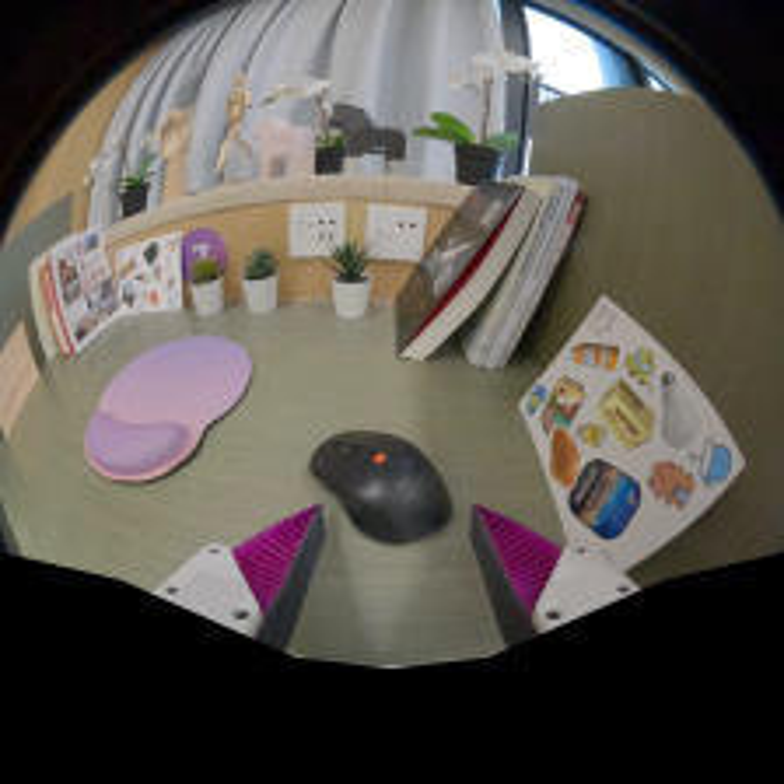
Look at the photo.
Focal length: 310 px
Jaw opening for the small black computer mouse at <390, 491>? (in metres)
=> roughly 0.063 m
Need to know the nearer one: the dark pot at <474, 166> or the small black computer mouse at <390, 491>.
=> the small black computer mouse
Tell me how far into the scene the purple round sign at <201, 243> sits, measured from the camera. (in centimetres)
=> roughly 41.0 cm
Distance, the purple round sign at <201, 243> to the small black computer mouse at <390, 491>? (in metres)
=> roughly 0.516 m
